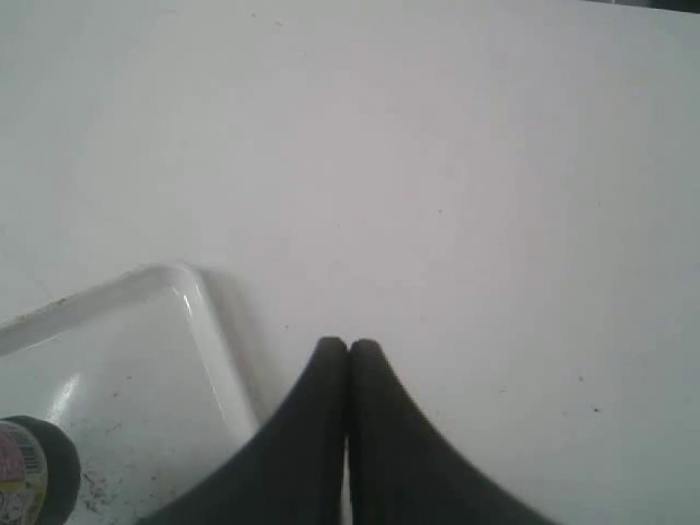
[request] How much extra distance from the camera does the surface at [185, 240] have compared with the soy sauce bottle located at [27, 481]? I need it in mm.
[reply] ~146 mm
[request] Does the tray located at [121, 361] fall at a range of less than 100 mm from the camera? Return a boolean.
[reply] false
[request] The surface at [166, 245] or the surface at [501, 65]: which one is nearer the camera?
[reply] the surface at [166, 245]
[request] How far off is the surface at [128, 304] from whoever took this picture? I need it in mm.
[reply] ~352 mm
[request] Which has more distance from the camera: the surface at [59, 307] or the surface at [107, 133]?
[reply] the surface at [107, 133]
[request] Estimate the distance that separates the soy sauce bottle located at [27, 481] and the tray located at [121, 361]. I need it in mm.
[reply] ~112 mm
[request] How far back from the lens is the surface at [282, 187]? I need it in mm.
[reply] ~391 mm
